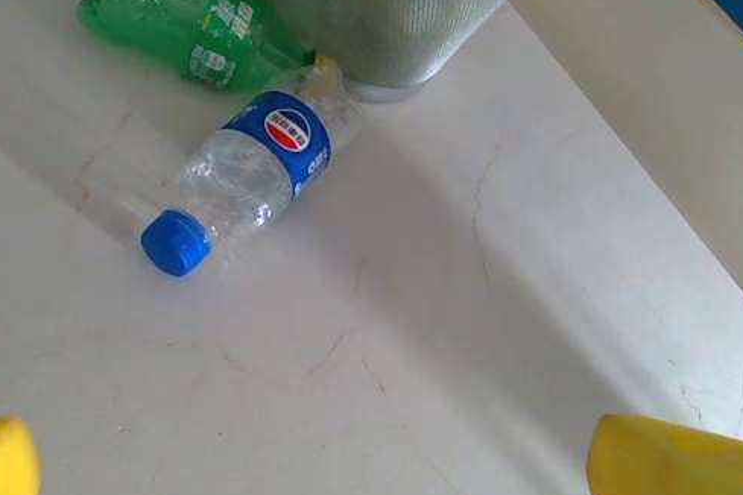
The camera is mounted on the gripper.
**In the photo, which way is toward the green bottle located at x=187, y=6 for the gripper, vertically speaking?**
up

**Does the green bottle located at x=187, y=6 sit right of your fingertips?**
No

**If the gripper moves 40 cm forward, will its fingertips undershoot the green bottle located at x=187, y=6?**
No

